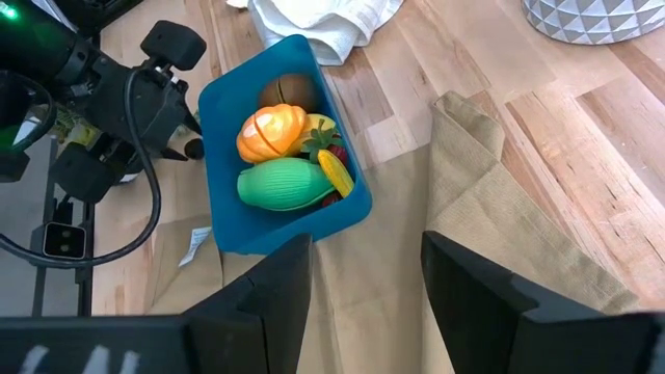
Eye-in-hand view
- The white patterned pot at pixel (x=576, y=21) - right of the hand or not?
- Yes
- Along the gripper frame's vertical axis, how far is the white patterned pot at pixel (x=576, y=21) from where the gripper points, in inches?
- Up 3 inches
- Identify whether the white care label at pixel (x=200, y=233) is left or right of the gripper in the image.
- Left
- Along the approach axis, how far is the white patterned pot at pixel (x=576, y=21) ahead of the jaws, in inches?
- 8 inches
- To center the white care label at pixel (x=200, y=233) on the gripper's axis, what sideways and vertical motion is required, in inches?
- Left 6 inches / down 5 inches
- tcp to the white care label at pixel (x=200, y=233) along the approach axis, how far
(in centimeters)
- 22 centimeters
